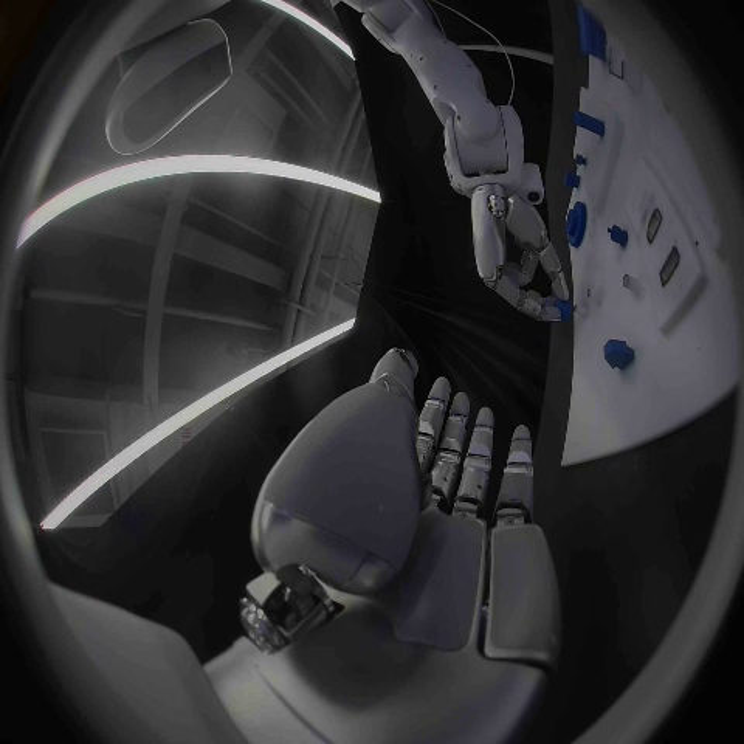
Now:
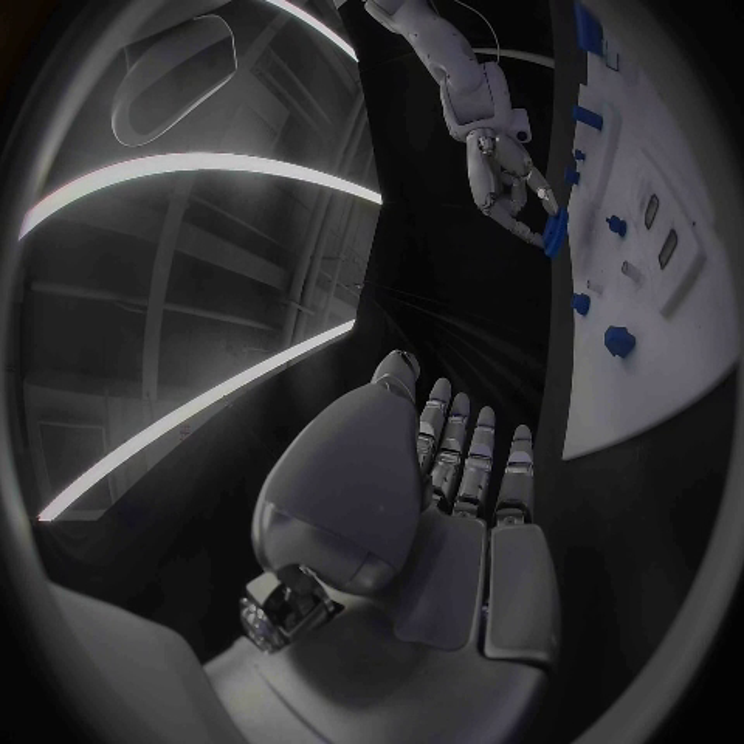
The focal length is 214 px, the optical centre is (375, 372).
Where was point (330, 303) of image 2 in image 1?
[330, 302]
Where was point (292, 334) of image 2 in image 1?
[292, 333]
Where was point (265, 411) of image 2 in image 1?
[267, 413]
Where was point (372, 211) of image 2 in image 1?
[371, 209]
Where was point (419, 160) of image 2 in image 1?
[417, 158]
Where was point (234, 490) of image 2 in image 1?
[237, 493]
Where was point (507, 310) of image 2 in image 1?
[507, 308]
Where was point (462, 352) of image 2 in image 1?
[463, 350]
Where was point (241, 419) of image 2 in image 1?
[242, 421]
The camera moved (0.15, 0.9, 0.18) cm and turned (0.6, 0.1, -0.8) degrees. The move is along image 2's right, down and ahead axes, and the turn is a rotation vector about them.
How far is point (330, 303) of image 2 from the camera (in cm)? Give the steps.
Match in image 1: (330, 302)
Lens distortion: too large to triangulate
Estimated depth ≈ 278.3 cm
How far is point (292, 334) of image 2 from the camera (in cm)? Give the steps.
Match in image 1: (292, 333)
Lens distortion: small
Without the rotation = (292, 333) rotated by (-0.6, -0.1, 0.8) degrees = (292, 334)
Disparity in x = 292 − 292 = 0 px, too small to triangulate
Estimated depth ≈ 218.0 cm
